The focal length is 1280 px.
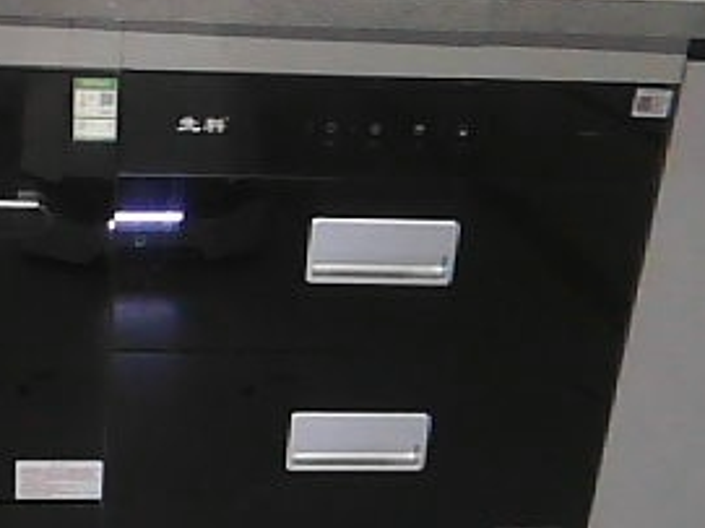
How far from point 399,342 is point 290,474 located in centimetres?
20.4

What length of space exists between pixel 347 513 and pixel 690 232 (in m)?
0.50

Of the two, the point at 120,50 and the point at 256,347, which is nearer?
the point at 120,50

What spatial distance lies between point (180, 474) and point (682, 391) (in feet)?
1.94

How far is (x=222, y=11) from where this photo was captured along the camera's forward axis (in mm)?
1263

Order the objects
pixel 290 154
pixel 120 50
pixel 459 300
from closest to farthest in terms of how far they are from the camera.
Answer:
pixel 120 50, pixel 290 154, pixel 459 300

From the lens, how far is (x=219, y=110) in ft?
4.27

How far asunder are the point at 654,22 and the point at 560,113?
0.12 meters

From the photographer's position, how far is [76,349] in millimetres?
1368

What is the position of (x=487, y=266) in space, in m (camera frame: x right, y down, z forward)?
(0.146, 0.003, 1.445)

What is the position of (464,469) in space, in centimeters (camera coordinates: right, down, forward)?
(13.0, 24.3, 154.4)

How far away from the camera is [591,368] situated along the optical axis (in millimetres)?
1527

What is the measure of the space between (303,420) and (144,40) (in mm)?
477

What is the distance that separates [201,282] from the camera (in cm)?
137.3

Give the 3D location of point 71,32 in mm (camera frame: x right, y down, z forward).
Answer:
(-272, -227, 1232)

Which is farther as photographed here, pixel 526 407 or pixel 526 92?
pixel 526 407

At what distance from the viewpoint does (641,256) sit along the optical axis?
148.2 cm

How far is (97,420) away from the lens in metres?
1.41

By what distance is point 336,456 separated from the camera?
1.50 metres

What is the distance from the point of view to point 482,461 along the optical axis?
5.067ft

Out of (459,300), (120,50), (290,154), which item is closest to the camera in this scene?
(120,50)

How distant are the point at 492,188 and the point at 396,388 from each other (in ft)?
0.83
